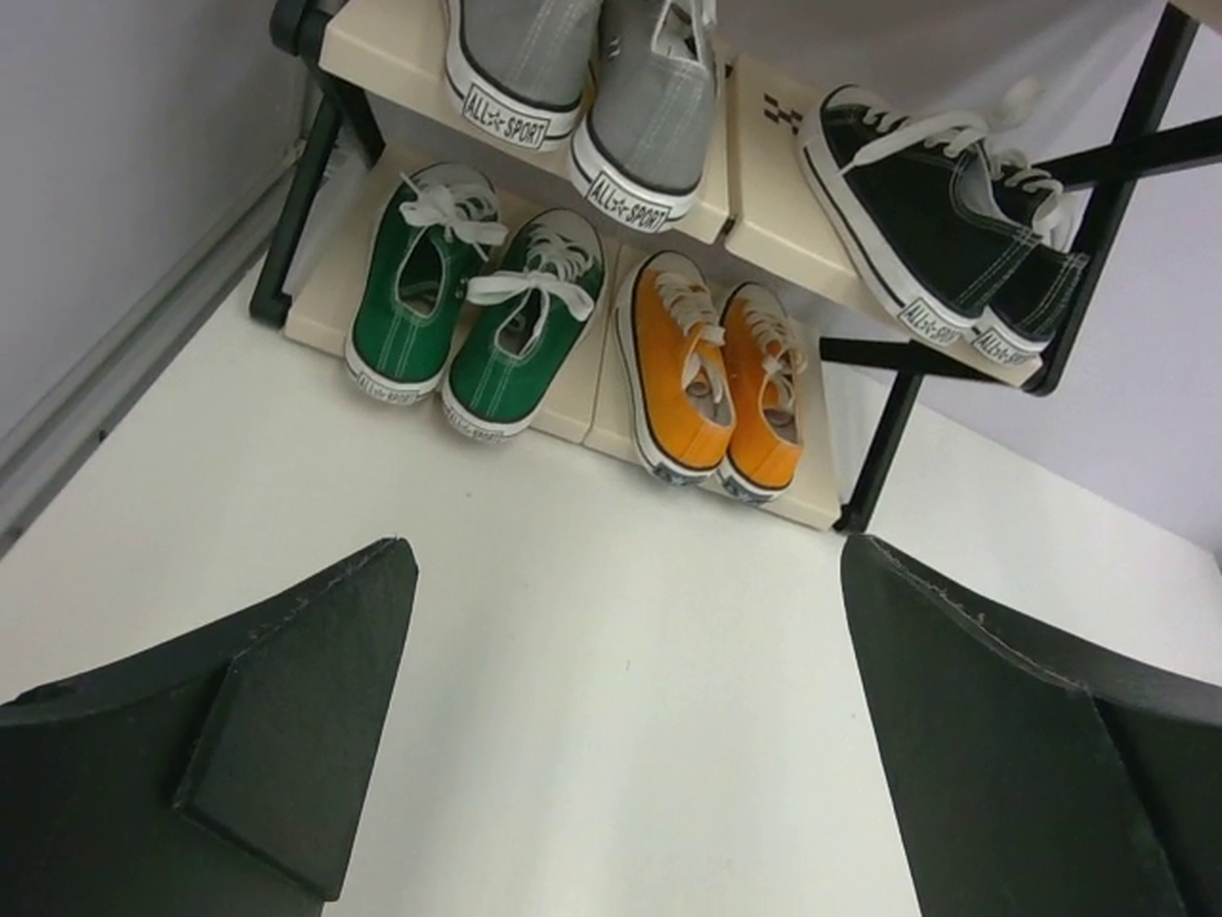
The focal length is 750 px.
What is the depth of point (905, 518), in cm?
71.1
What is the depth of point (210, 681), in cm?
8.0
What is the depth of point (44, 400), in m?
0.429
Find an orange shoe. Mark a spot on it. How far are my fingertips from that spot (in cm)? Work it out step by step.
Where the fingertips would meet: at (625, 555), depth ≈ 14.9 cm
Orange shoe: at (673, 335), depth ≈ 58.8 cm
Ahead = object depth − fingertip depth = 58.8 − 14.9 = 43.9 cm
Right of the fingertips ≈ 4.0 cm
Down from the fingertips ≈ -11.7 cm
Straight-line distance = √(ahead² + right² + down²) = √(43.9² + 4.0² + (-11.7)²) = 45.6 cm
